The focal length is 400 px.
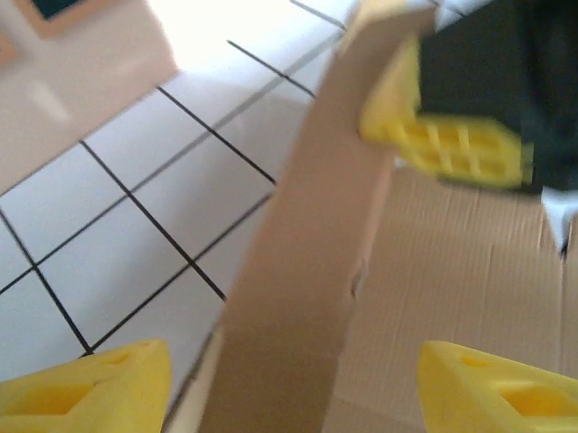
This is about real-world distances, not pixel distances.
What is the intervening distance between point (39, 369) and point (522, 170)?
0.339 m

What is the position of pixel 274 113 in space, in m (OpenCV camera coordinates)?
(-0.014, -0.103, 0.395)

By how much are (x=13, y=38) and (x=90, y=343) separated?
0.825 ft

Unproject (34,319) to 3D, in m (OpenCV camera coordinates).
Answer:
(-0.204, 0.083, 0.314)

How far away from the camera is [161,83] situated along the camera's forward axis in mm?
436

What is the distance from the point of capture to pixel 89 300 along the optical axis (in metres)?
0.317

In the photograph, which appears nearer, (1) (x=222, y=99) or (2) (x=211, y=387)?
(2) (x=211, y=387)

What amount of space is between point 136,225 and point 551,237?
337 mm

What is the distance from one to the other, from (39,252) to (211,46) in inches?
11.19

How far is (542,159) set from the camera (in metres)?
0.130

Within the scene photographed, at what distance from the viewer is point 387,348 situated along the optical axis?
0.896 ft

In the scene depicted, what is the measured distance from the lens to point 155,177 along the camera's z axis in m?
0.372

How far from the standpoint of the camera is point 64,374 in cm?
7.4

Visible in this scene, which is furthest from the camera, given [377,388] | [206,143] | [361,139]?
[206,143]

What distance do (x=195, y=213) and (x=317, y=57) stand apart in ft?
0.721

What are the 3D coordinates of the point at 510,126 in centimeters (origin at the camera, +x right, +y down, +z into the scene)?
(6.7, -2.7, 12.0)

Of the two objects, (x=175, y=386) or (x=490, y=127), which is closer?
(x=490, y=127)

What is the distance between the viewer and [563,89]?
114mm

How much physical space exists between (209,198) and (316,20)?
26.0 centimetres

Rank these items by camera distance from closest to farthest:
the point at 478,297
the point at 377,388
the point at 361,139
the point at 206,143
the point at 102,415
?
the point at 102,415
the point at 361,139
the point at 377,388
the point at 478,297
the point at 206,143

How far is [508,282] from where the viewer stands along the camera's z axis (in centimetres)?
28.6

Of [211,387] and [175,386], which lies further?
[175,386]

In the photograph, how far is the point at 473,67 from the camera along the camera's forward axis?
128 millimetres
